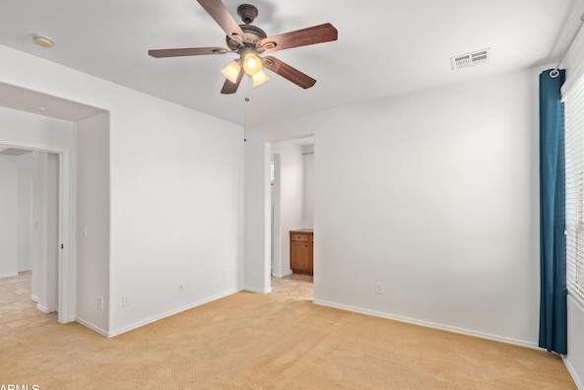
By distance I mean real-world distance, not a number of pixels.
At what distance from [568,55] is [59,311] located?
5618mm

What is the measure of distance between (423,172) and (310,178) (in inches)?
132

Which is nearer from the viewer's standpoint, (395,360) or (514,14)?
(514,14)

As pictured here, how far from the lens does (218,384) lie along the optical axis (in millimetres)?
2368

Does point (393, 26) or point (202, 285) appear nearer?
point (393, 26)

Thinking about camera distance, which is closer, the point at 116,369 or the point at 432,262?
the point at 116,369

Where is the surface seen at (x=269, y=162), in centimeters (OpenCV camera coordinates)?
(-37, -51, 505)

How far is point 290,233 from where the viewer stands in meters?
6.25

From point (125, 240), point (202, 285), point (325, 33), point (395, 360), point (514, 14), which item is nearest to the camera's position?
point (325, 33)

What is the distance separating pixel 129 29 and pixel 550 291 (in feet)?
13.2

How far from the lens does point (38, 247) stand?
419 centimetres

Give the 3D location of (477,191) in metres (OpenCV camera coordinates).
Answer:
(1.92, -0.03, 3.34)

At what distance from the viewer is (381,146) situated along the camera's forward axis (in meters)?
3.91

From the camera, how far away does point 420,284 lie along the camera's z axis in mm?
3620

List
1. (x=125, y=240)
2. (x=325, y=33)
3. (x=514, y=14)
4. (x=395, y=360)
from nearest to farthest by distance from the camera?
(x=325, y=33) < (x=514, y=14) < (x=395, y=360) < (x=125, y=240)

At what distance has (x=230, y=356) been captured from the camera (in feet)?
9.24

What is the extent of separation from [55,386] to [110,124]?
2.39 m

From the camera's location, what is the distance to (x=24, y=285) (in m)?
5.24

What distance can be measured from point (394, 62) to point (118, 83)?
2809 millimetres

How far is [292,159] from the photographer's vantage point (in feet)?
20.9

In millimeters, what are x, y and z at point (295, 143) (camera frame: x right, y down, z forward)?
(75, -1047, 6419)

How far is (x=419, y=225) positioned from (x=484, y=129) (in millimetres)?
1192

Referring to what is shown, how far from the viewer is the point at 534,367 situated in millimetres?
2665
